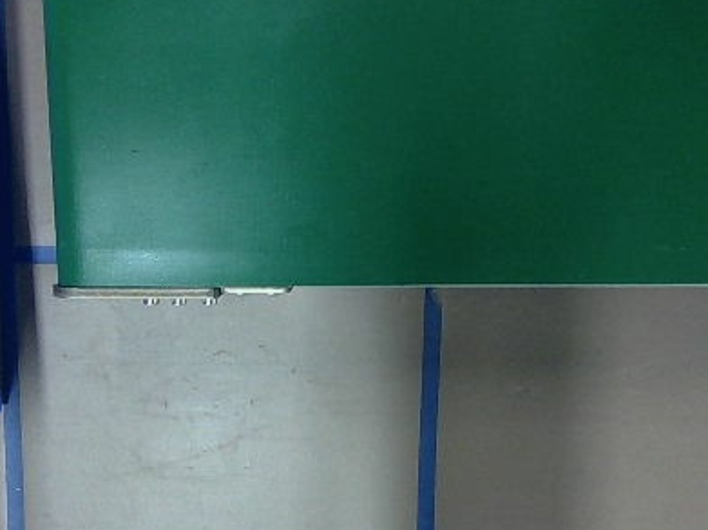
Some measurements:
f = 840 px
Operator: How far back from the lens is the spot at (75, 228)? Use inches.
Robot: 15.6 in.
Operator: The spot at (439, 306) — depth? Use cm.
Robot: 47.1 cm.
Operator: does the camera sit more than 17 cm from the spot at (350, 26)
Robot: Yes.
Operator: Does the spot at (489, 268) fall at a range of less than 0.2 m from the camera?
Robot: No.
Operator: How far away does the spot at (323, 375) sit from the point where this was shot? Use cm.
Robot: 47.5 cm.
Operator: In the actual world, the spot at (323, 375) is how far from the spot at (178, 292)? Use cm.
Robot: 11.3 cm.
